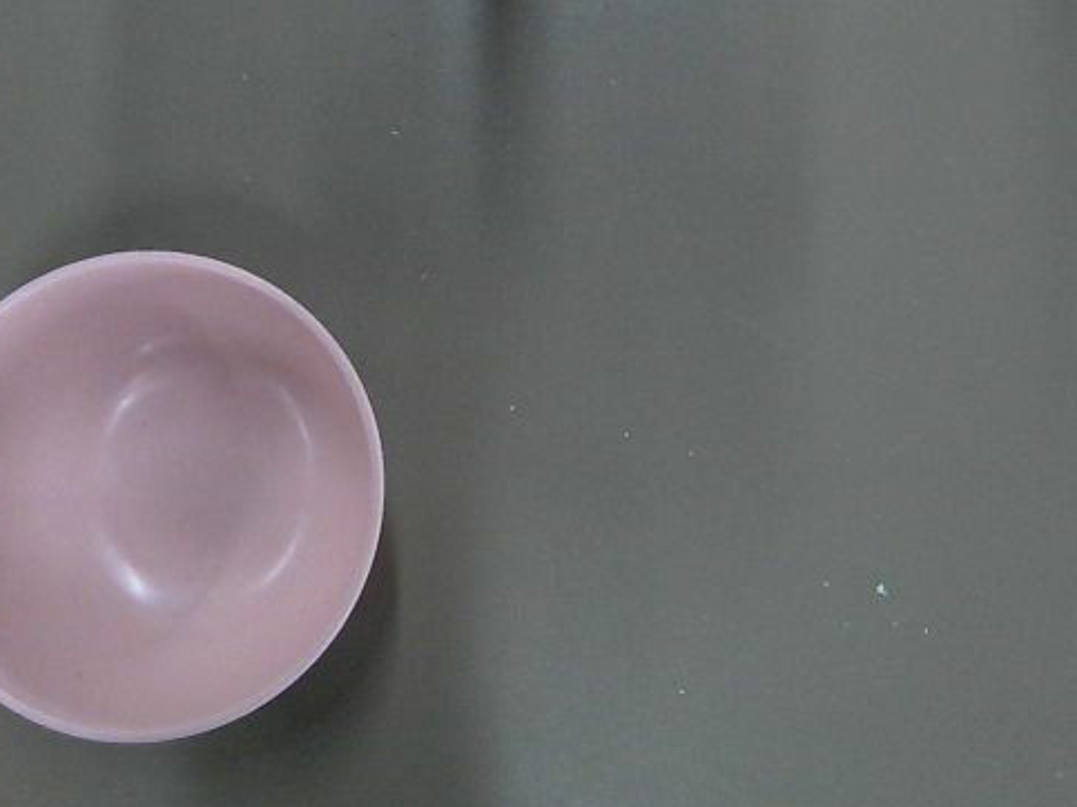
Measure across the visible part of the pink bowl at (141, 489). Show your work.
Physical size ~ 13.5 cm
Edges: (141, 253), (141, 741)
Size in pixels = 741 - 253 = 488 px
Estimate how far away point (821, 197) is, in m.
0.352
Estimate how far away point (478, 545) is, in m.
0.341
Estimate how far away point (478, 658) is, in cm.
33.7
